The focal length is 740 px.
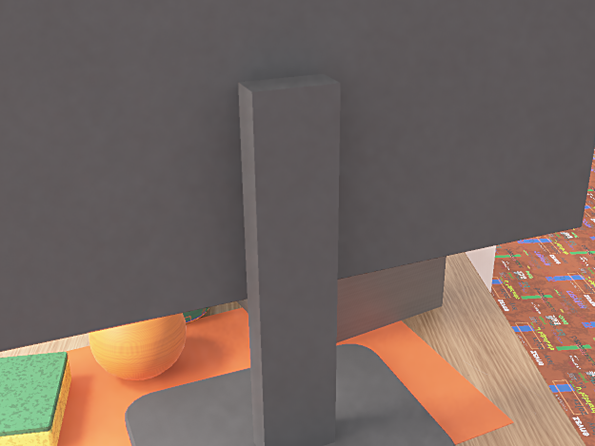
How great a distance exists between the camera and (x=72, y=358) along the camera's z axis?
66.6 centimetres

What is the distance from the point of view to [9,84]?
1.280ft

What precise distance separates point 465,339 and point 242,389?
0.719ft

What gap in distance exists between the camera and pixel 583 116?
0.551m

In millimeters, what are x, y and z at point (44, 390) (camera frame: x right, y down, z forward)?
(-196, 130, 579)

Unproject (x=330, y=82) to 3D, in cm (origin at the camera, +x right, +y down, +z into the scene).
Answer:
(2.0, -8.3, 43.5)

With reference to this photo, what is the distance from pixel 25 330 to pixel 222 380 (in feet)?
0.679

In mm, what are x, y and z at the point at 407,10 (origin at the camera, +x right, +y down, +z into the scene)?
(70, -134, 461)

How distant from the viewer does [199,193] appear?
17.93 inches

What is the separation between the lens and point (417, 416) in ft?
1.868

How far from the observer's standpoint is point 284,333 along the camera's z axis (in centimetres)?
48.8

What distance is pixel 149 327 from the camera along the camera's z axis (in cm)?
59.9

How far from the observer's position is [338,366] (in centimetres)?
63.1

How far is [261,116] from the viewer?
1.385 ft
